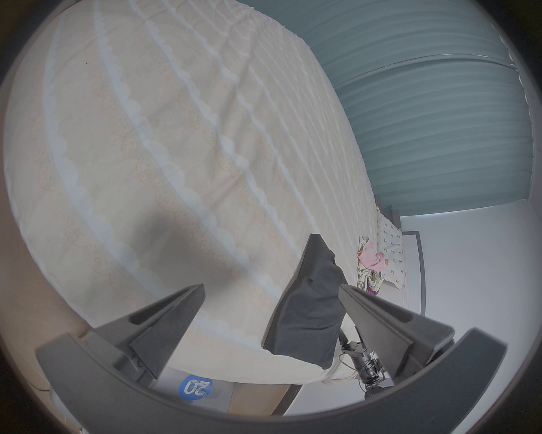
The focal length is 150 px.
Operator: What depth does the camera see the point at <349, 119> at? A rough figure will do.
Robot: Its depth is about 1.14 meters.
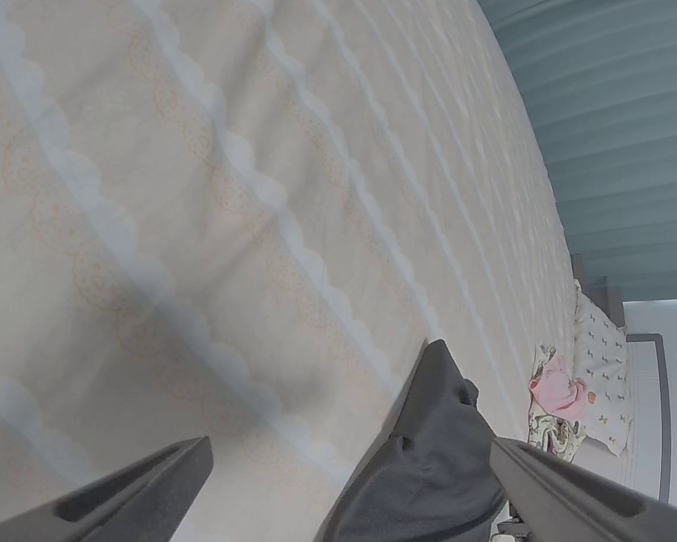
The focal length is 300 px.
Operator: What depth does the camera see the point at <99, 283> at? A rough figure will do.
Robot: Its depth is about 0.10 meters.
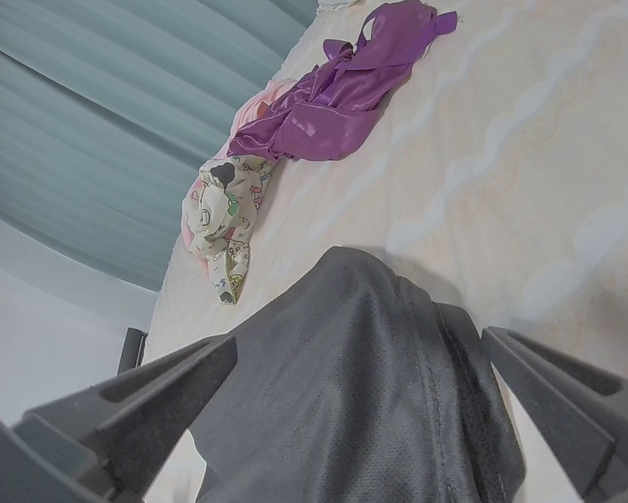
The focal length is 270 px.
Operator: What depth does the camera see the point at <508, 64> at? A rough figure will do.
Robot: Its depth is about 0.11 meters.
